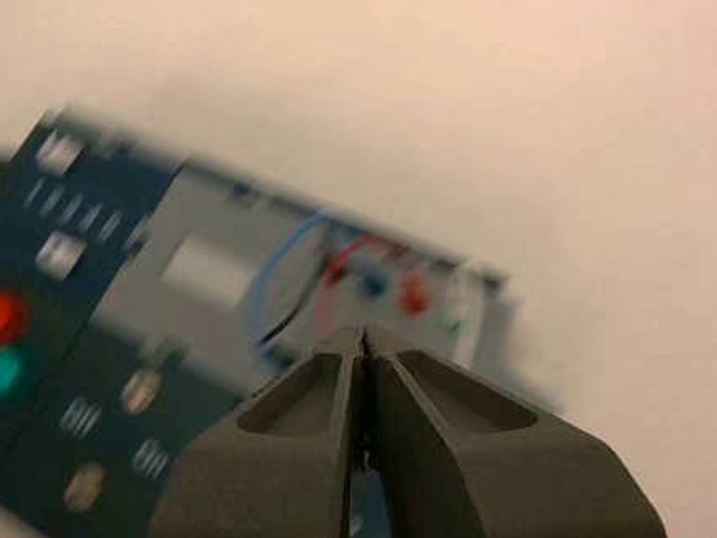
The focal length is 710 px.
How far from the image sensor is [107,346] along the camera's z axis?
1.240ft

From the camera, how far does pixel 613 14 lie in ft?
1.690

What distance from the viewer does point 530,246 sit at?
460mm

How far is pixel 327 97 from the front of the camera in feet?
1.705

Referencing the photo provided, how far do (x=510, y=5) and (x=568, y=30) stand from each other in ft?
0.158

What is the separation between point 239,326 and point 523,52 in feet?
0.976

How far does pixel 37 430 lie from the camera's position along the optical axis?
0.366 m

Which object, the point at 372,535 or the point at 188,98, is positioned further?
the point at 188,98

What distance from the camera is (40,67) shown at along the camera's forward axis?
0.565 m

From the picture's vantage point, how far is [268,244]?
0.389 m

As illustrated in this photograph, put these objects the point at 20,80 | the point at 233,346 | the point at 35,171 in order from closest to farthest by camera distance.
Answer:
the point at 233,346
the point at 35,171
the point at 20,80

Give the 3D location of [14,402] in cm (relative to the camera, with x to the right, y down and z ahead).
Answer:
(-18.4, 7.1, 37.2)

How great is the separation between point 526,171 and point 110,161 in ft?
0.888

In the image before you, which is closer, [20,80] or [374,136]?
[374,136]

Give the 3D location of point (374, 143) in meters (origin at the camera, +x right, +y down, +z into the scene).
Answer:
(0.011, -0.090, 0.501)

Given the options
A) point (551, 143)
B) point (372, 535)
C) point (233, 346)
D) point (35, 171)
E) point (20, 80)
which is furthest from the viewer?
point (20, 80)

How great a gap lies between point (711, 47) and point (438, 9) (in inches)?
7.66

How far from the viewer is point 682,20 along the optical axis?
19.94 inches

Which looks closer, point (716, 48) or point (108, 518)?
point (108, 518)

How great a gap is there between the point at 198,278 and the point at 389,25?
0.881 ft

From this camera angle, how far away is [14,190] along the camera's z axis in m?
0.420

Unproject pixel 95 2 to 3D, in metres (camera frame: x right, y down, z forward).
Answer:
(-0.228, -0.231, 0.585)

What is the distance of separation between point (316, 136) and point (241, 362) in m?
0.205
